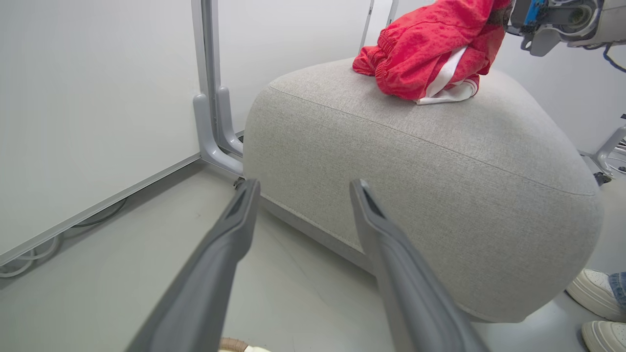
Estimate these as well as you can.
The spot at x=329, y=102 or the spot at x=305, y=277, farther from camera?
the spot at x=305, y=277
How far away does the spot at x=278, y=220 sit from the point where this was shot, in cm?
60.9cm
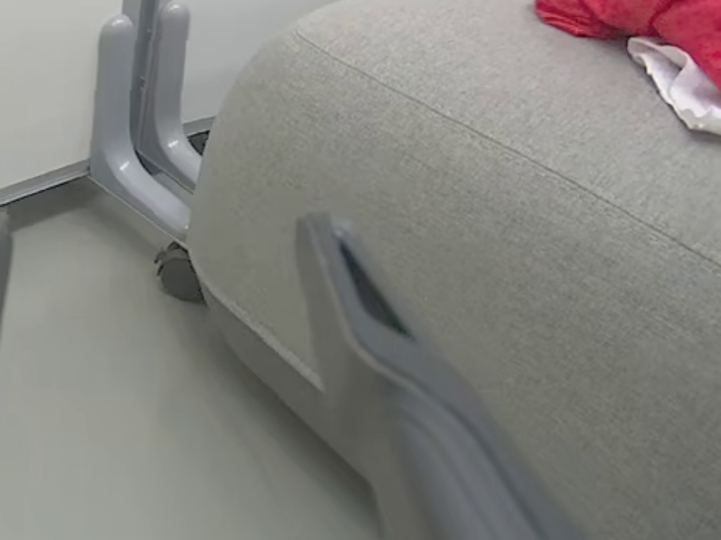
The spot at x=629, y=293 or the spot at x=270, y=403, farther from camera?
the spot at x=270, y=403
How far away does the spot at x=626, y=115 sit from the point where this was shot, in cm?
46.2cm
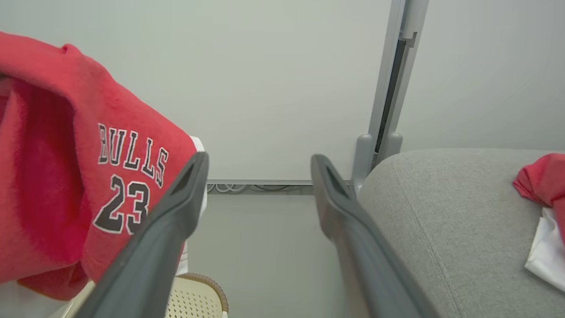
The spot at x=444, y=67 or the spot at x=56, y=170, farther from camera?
the spot at x=444, y=67
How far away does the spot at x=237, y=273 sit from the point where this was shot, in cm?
64.2cm
